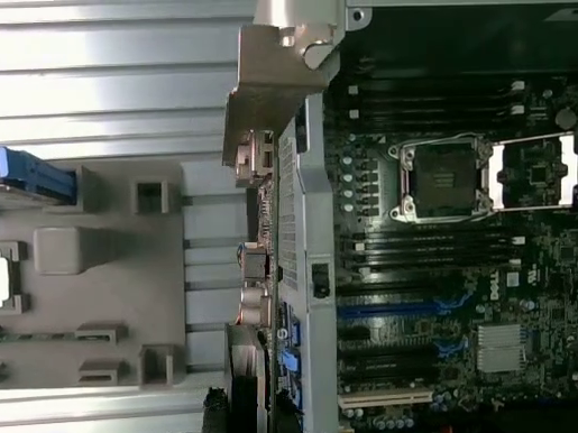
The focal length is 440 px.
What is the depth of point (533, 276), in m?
0.415
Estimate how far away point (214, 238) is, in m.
0.416
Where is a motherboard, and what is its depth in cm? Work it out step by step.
Position in the image: (457, 176)
Edge pixels: (456, 81), (456, 410)
Size in the image = 410 − 81 = 329 px
Actual size ≈ 30.5 cm
Depth = focal length × actual size ÷ size in the image = 440 × 30.5 ÷ 329 = 40.8 cm
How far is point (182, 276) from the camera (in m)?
0.414
